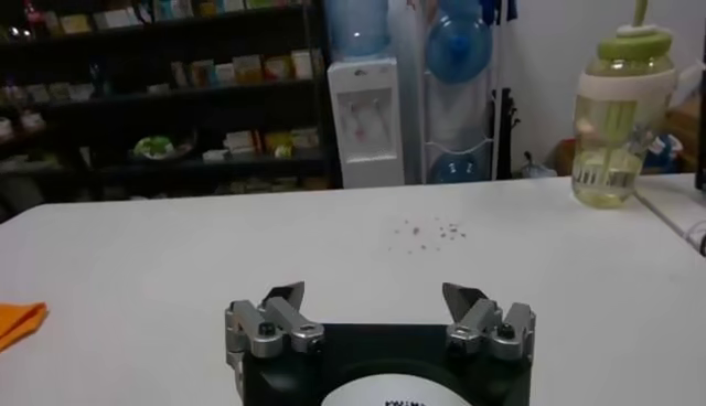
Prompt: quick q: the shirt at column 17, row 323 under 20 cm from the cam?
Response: no

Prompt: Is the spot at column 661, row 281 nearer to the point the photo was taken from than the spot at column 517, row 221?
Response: yes

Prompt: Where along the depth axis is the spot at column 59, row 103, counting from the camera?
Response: 187.7 cm

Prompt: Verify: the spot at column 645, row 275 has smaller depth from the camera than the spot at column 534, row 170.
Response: yes

